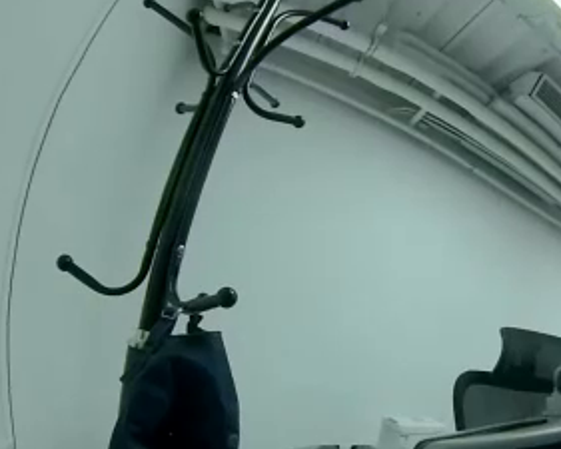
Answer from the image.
Is the surface at x=74, y=346 more distant from the camera than 2 meters?
1: No
2: Yes
Answer: 1: No
Is the surface at x=110, y=144 more distant from the camera than 2 meters?
1: Yes
2: No
Answer: 2: No
Is the surface at x=86, y=264 more distant from the camera than 0.8 meters?
1: No
2: Yes
Answer: 2: Yes
Is the surface at x=300, y=330 more distant from the camera than 1.1 meters?
1: Yes
2: No
Answer: 1: Yes
Is the surface at x=342, y=294 more distant from the camera than 0.8 meters?
1: No
2: Yes
Answer: 2: Yes
Is the surface at x=260, y=58 more distant from the camera than 0.3 meters?
1: No
2: Yes
Answer: 2: Yes
Distance of the surface at x=472, y=276 from the lens?
1: 7.83 meters
2: 1.86 meters
3: 3.81 meters
Answer: 2: 1.86 meters
Checking: how far is the surface at x=74, y=346 from the surface at x=110, y=144?
1: 0.98 meters
2: 1.57 meters
3: 0.61 meters
Answer: 1: 0.98 meters
